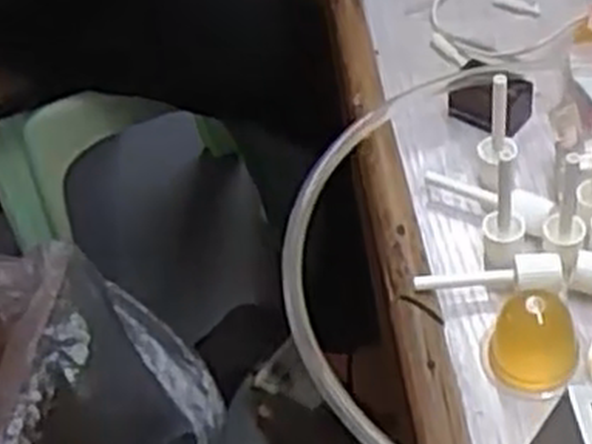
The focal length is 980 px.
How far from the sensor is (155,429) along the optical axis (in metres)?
0.889

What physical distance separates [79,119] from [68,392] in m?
0.344

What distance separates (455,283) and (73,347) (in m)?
0.445

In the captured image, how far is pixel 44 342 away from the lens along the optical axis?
0.791 m

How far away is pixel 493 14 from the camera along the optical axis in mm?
568

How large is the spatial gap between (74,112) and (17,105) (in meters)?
0.052

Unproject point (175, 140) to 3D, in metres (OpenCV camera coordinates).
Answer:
(-0.169, -0.118, 1.437)

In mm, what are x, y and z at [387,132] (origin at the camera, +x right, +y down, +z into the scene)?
(45, -45, 484)

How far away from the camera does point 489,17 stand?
565 mm

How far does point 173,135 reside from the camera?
4.703 feet

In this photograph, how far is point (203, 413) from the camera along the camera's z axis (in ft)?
2.977

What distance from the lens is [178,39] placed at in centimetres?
94.6

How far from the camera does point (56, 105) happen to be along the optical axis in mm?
1003

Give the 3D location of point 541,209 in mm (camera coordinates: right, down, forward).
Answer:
(112, -6, 438)

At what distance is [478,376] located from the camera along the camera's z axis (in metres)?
0.400
